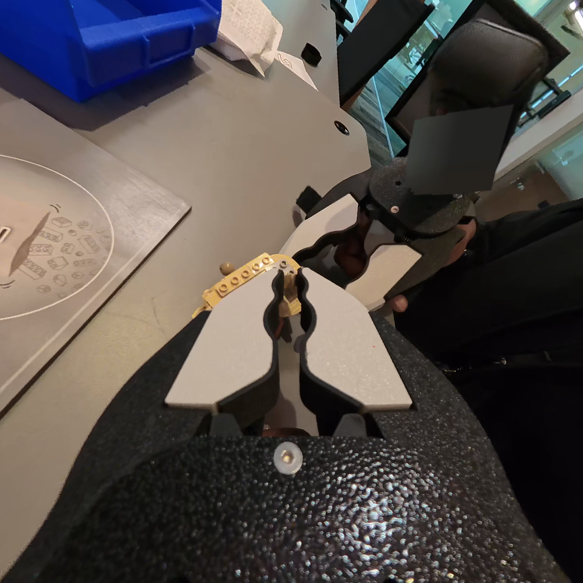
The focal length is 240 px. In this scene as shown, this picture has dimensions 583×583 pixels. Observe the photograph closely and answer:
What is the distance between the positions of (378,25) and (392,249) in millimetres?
1019

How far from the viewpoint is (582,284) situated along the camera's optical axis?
21.4 cm

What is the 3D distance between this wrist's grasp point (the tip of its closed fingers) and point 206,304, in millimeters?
54

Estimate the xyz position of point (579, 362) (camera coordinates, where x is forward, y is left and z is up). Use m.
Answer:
(0.190, -0.224, -0.055)

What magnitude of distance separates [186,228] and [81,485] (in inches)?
6.98

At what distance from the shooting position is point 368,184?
0.190 meters

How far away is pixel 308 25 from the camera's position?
855mm

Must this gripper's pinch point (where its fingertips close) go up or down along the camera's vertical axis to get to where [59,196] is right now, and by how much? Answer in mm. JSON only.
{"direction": "up", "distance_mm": 50}

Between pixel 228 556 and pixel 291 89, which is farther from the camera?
pixel 291 89

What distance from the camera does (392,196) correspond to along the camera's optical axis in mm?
182

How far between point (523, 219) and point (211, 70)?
43.5 cm

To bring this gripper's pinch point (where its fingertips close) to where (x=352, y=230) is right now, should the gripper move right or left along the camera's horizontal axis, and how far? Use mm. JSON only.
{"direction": "right", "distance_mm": 48}

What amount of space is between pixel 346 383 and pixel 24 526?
145mm

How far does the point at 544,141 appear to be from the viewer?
156.3cm

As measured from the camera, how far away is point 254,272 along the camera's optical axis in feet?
0.491

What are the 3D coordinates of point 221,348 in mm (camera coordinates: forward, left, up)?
(78, 22, -18)

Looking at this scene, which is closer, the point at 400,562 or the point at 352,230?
the point at 400,562

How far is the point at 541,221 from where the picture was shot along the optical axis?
0.284m

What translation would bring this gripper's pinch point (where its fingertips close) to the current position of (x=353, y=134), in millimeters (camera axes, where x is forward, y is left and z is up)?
(313, -117, 282)

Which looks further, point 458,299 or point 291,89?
point 291,89

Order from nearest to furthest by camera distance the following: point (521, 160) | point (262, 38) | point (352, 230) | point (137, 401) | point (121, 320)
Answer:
point (137, 401) < point (121, 320) < point (352, 230) < point (262, 38) < point (521, 160)

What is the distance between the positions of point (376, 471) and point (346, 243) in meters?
0.196

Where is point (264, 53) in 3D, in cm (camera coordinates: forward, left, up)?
(35.5, 3.9, 34.5)

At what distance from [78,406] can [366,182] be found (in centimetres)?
23.2

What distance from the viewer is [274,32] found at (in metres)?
0.364

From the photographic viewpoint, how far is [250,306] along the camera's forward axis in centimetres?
9.7

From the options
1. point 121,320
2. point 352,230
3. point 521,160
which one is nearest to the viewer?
point 121,320
